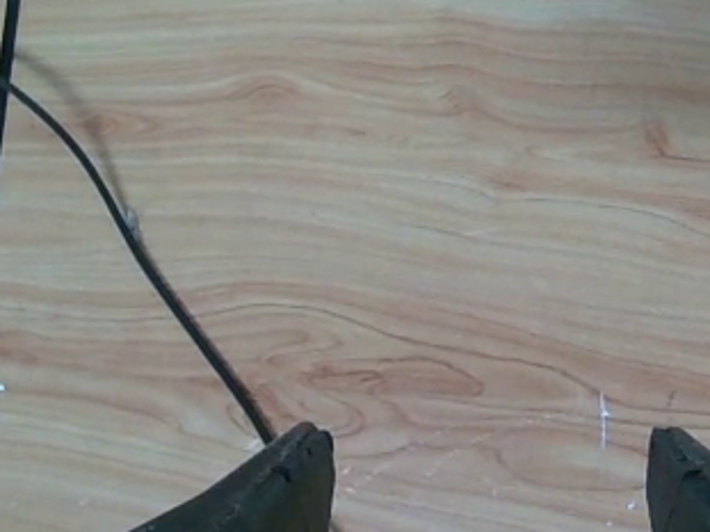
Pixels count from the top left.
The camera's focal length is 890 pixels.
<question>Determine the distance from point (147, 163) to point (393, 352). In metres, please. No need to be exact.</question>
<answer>about 0.10 m</answer>
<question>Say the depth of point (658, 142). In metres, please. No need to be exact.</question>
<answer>about 0.21 m</answer>
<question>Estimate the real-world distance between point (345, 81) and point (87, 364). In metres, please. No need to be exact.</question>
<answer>about 0.13 m</answer>
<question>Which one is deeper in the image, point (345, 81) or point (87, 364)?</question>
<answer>point (87, 364)</answer>
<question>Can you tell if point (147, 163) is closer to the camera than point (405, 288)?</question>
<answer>no</answer>
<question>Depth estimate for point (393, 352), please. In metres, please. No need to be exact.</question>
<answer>about 0.25 m</answer>
